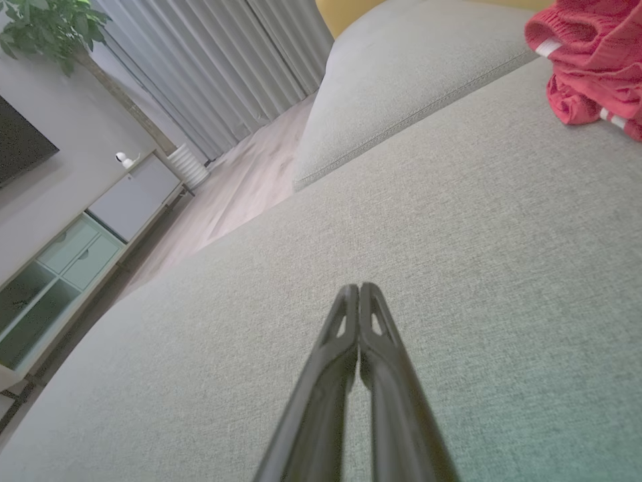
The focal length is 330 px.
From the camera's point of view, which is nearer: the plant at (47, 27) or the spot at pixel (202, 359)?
spot at pixel (202, 359)
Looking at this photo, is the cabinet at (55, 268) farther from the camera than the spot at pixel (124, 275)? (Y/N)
N.
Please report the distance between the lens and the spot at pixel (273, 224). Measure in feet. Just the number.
1.3
